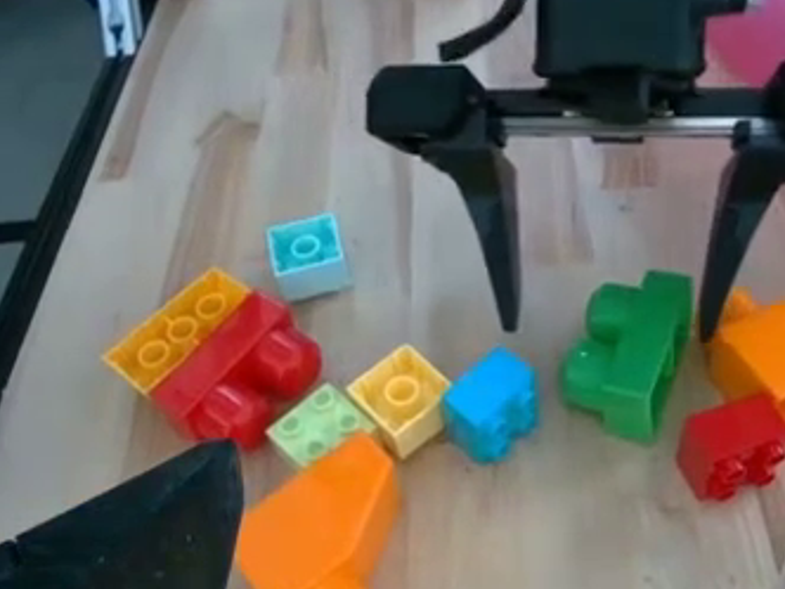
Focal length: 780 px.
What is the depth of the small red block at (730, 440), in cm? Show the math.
True size ≈ 3.0 cm
Edge pixels: (718, 407), (748, 484)
Apparent size = √((748 − 718)² + (484 − 407)²) = 83 px
Depth = focal length × true size / apparent size = 780 × 3.0 / 83 = 28.2 cm
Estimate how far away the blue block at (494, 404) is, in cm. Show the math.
True size ≈ 4.0 cm
Edge pixels: (455, 441), (531, 371)
Apparent size = √((531 − 455)² + (441 − 371)²) = 103 px
Depth = focal length × true size / apparent size = 780 × 4.0 / 103 = 30.3 cm
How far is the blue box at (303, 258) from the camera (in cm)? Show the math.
True size ≈ 3.2 cm
Edge pixels: (274, 265), (341, 250)
Apparent size = √((341 − 274)² + (265 − 250)²) = 69 px
Depth = focal length × true size / apparent size = 780 × 3.2 / 69 = 36.2 cm
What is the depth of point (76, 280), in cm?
38.7
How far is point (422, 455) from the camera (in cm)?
31.0
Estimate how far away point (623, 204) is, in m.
0.386
